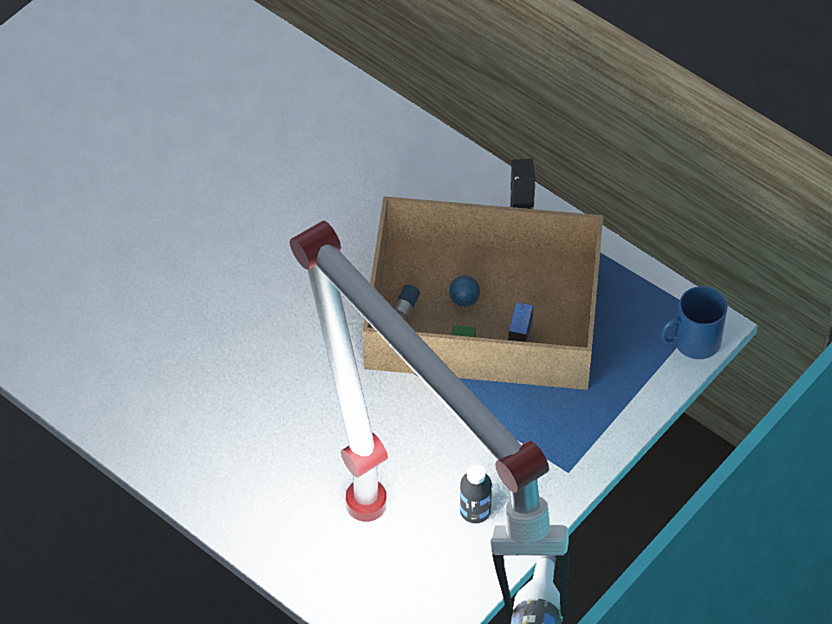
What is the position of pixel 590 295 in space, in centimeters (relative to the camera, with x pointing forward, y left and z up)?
(436.4, -31.8, 3.1)

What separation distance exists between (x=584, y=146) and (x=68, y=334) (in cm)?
116.9

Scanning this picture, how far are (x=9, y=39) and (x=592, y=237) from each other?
1.252m

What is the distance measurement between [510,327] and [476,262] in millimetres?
209

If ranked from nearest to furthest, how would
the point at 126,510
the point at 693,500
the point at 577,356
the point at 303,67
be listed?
1. the point at 693,500
2. the point at 577,356
3. the point at 303,67
4. the point at 126,510

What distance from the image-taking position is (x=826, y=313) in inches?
183.58

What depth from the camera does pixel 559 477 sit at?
4144 millimetres

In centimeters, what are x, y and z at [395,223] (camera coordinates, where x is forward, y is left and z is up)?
(440.0, 3.7, 16.3)

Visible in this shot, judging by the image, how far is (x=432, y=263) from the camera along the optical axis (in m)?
4.407

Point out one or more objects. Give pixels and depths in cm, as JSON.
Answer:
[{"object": "battery", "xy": [406, 301], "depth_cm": 431.9}, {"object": "box", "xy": [521, 322], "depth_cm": 425.1}]

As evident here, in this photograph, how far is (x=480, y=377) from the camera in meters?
4.255

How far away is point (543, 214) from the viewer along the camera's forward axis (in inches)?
170.40

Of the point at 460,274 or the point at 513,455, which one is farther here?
the point at 460,274

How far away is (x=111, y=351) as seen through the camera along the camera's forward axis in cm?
430.1

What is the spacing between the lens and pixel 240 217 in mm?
4475

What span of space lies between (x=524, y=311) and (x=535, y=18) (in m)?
0.706

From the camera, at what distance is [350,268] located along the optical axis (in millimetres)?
3621

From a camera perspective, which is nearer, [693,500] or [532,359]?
[693,500]
